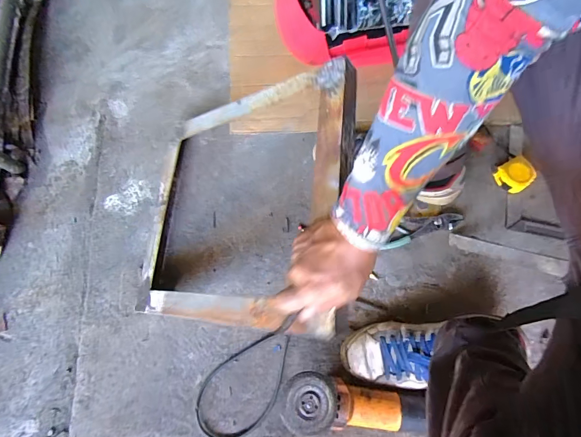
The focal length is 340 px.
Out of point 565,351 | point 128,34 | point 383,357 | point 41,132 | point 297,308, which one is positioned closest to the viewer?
point 565,351

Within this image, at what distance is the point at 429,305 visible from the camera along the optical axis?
2.103 ft

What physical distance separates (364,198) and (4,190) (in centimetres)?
75.7

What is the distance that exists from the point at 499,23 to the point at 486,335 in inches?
15.77

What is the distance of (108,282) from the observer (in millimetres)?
657

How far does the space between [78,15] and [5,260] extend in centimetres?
62.3

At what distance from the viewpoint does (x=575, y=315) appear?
28.7 centimetres

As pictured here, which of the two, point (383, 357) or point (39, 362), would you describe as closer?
point (383, 357)

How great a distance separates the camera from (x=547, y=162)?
0.388 metres

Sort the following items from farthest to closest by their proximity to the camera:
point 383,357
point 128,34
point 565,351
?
point 128,34 → point 383,357 → point 565,351

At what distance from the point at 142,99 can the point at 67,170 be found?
22.3 centimetres

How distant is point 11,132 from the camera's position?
0.747 m

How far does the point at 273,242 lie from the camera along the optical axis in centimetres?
67.2

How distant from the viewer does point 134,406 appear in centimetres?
59.5

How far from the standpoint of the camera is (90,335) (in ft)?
2.056

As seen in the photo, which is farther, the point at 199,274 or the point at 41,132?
the point at 41,132

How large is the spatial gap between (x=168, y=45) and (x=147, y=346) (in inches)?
26.59

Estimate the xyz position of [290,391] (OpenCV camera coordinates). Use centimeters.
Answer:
(0.0, 25.6, 50.7)

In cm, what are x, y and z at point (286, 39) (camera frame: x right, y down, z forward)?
(-0.8, -35.9, 68.7)

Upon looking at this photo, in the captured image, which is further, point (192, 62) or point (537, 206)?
point (192, 62)

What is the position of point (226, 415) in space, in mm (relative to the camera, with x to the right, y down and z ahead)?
(-109, 337, 586)

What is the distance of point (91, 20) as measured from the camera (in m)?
0.864

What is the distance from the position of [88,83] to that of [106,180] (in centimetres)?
25.9
